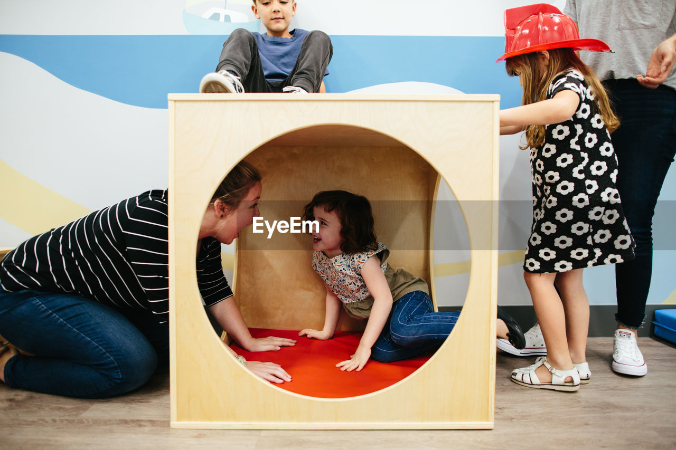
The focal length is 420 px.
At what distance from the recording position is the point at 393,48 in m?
1.40

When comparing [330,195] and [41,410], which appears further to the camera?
[330,195]

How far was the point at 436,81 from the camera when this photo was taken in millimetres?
1411

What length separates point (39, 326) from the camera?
945 millimetres

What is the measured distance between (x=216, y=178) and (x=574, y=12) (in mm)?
1151

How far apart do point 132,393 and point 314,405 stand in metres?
0.47

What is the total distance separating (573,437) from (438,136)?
0.62 metres

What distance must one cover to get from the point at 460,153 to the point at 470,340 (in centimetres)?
35

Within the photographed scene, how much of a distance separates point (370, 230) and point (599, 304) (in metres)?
0.90

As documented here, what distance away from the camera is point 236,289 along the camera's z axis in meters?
1.29

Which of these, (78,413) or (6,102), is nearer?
(78,413)

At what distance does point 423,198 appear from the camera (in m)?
1.30

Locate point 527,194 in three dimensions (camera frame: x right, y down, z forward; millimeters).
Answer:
(644, -104, 1444)

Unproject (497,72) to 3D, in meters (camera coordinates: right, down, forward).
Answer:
(0.53, -0.51, 1.41)

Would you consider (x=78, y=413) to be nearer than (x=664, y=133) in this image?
Yes

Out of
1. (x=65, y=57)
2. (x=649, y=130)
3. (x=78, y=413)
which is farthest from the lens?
(x=65, y=57)

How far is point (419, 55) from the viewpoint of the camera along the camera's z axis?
4.60 feet

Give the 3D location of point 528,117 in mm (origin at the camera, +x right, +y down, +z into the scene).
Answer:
(391, -222, 873)

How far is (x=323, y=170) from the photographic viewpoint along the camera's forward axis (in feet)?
4.24

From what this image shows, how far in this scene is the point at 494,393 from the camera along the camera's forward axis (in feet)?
2.64

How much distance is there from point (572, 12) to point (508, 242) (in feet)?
2.38

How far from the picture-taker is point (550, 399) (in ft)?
3.16

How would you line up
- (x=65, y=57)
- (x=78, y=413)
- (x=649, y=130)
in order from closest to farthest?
(x=78, y=413) → (x=649, y=130) → (x=65, y=57)
